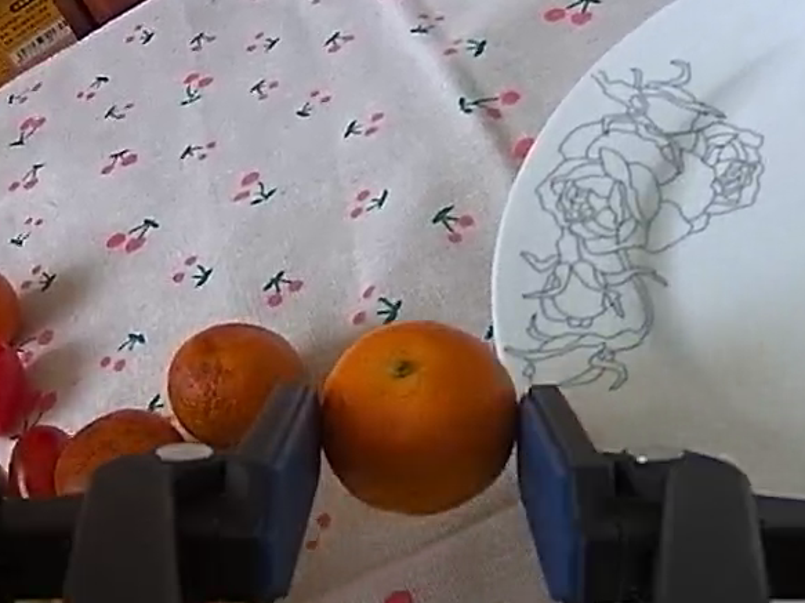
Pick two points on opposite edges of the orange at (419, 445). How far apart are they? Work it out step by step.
Real size ~ 2.7 cm
Edges: (419, 322), (419, 513)
Size in pixels = 513 - 322 = 191 px
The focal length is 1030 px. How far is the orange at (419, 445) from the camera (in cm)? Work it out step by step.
Depth = focal length * real size / size in pixels = 1030 * 2.7 / 191 = 14.6 cm
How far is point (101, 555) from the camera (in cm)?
7.6
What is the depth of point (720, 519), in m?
0.083
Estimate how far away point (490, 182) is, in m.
0.268
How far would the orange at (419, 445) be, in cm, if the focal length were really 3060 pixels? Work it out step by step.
Depth = focal length * real size / size in pixels = 3060 * 2.7 / 191 = 43.3 cm
